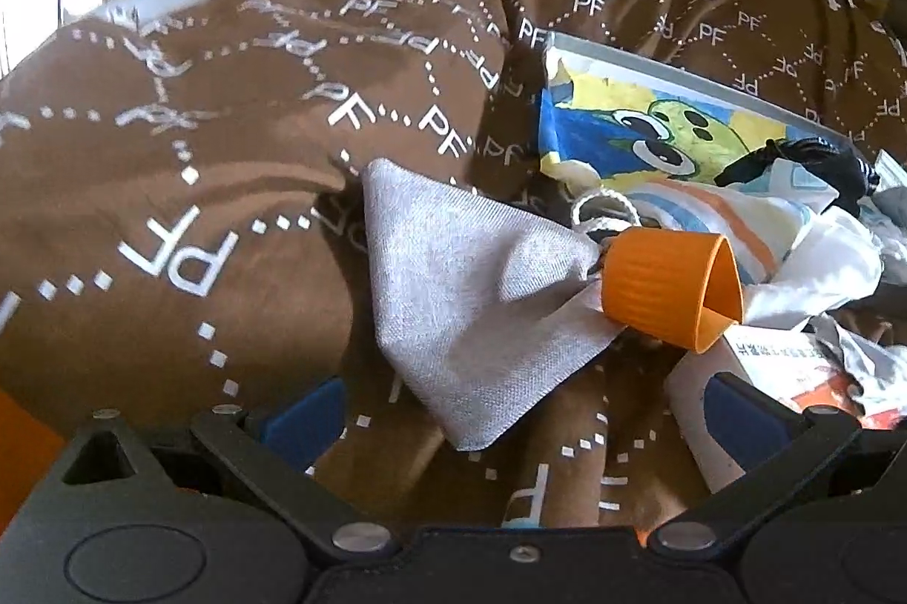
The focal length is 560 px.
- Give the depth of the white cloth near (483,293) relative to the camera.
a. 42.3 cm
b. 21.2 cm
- b
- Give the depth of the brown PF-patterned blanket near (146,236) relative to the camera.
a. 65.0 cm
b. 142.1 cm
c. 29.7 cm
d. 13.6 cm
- d
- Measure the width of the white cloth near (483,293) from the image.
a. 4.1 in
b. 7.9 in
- a
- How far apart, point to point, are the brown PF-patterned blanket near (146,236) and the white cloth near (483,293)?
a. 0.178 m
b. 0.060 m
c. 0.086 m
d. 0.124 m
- d
